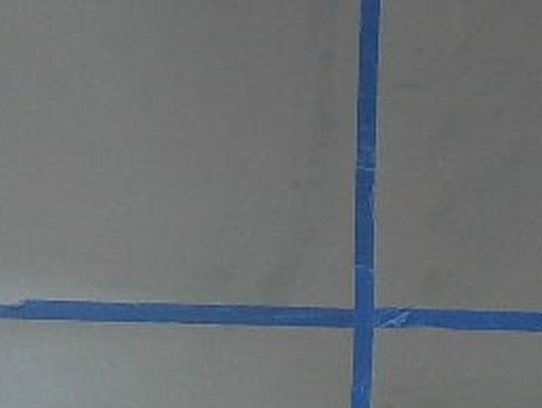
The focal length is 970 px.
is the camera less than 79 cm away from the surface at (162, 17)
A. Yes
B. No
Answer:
A
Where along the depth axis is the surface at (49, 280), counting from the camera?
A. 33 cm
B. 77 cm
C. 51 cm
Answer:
C
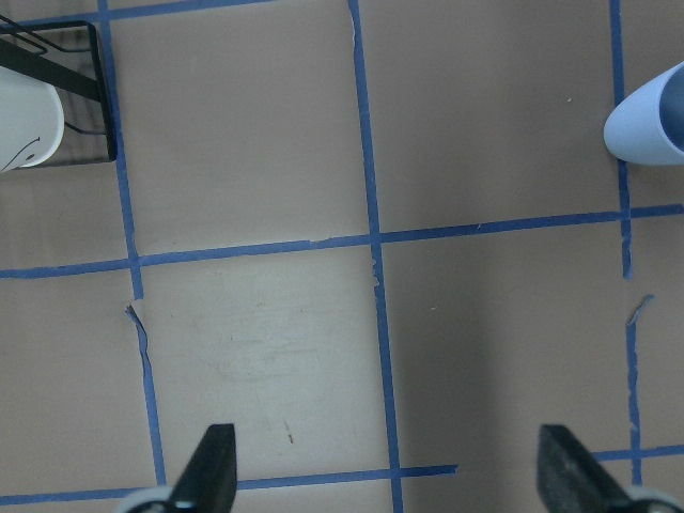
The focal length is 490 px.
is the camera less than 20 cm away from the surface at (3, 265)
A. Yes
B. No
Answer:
B
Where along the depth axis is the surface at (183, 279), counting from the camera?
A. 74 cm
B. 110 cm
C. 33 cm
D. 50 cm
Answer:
D
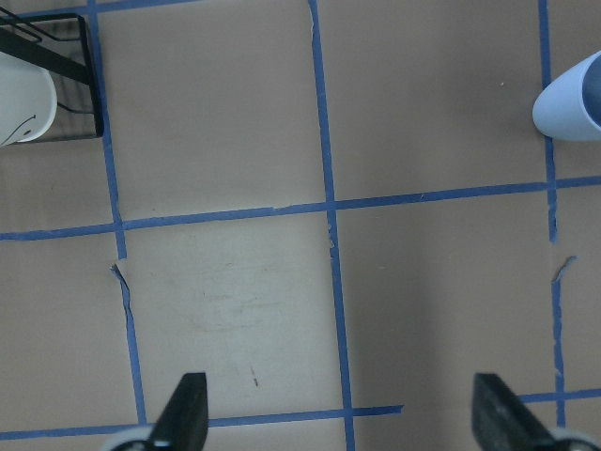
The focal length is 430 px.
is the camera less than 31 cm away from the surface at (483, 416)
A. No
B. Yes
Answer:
B
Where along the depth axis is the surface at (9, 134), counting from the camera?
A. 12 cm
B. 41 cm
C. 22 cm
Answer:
B
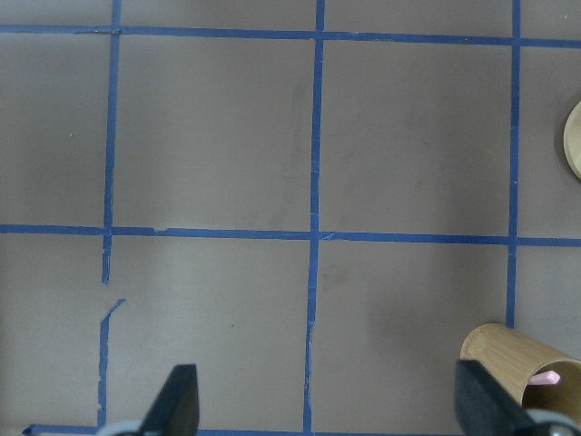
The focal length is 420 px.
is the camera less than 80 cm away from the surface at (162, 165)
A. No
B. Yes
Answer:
B
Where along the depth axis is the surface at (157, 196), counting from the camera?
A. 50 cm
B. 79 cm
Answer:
A
